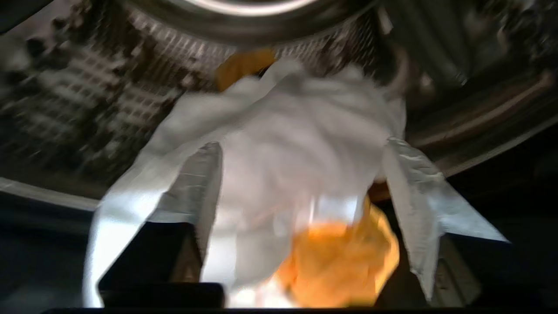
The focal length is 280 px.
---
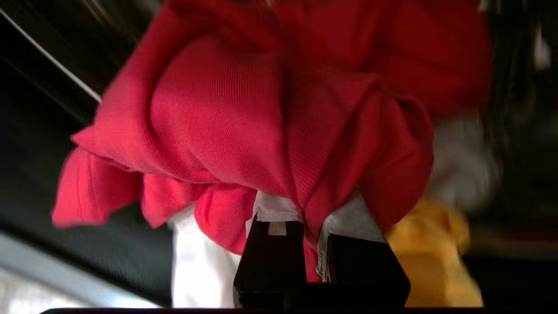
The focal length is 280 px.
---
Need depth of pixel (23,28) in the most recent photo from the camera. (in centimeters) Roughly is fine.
16 cm
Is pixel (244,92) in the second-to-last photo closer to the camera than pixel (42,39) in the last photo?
no
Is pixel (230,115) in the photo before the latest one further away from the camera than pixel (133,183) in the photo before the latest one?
yes
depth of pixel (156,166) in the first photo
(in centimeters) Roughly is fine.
18 cm
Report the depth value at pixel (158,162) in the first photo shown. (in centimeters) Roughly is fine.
19 cm
